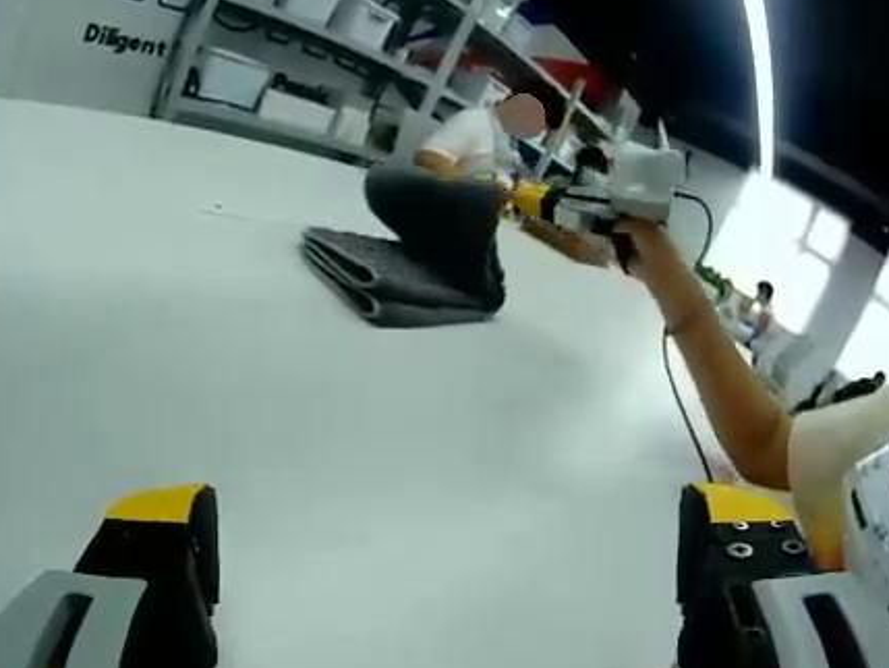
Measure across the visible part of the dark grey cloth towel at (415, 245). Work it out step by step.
Actual span ≈ 20.1 cm
Opposite edges: (305, 253), (493, 241)
Apparent span = √((493 − 305)² + (253 − 241)²) = 188 px
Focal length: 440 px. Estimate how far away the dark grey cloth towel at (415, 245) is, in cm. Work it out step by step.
Depth = focal length × actual span / apparent span = 440 × 20.1 / 188 = 47.0 cm
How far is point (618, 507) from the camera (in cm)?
26.9
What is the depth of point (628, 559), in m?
0.22
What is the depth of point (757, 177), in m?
4.62
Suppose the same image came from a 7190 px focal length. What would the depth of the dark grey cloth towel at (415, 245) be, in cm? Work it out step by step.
Depth = focal length × actual span / apparent span = 7190 × 20.1 / 188 = 768.7 cm
